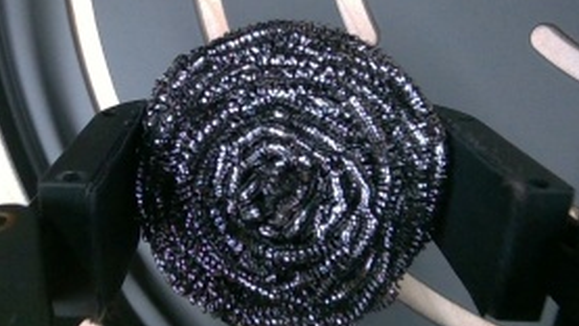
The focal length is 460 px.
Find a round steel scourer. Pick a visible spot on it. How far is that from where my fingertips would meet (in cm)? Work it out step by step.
Where the fingertips would meet: at (271, 124), depth ~ 11.2 cm
Round steel scourer: at (293, 176), depth ~ 7.0 cm
Forward = object depth - fingertip depth = 7.0 - 11.2 = -4.2 cm
Right of the fingertips ~ 0.0 cm
Down from the fingertips ~ 0.6 cm
Distance = sqrt(forward**2 + right**2 + down**2) = sqrt((-4.2)**2 + 0.0**2 + 0.6**2) = 4.2 cm
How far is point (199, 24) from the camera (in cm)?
14.0
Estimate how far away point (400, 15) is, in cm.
13.3
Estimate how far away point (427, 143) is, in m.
0.075
